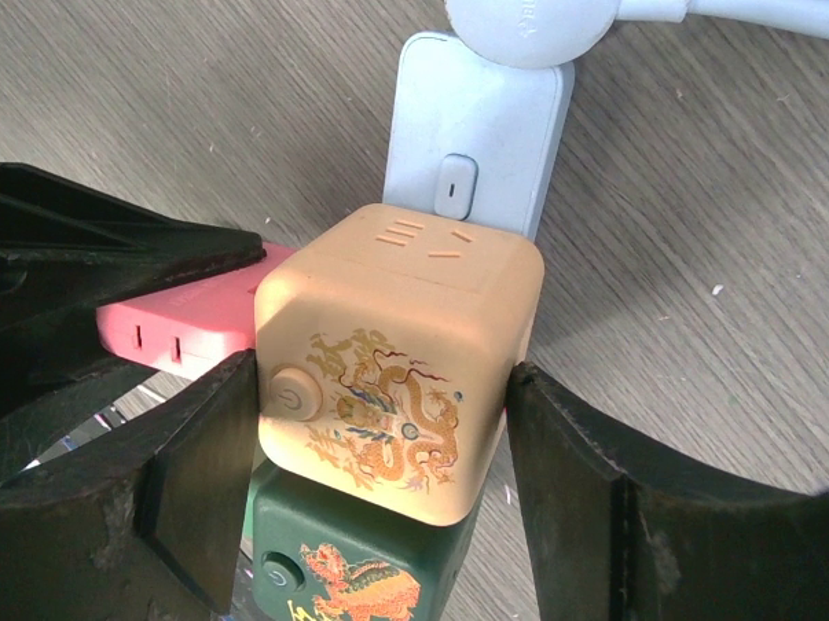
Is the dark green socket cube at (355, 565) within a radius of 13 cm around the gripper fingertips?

yes

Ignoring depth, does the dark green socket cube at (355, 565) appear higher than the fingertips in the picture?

no

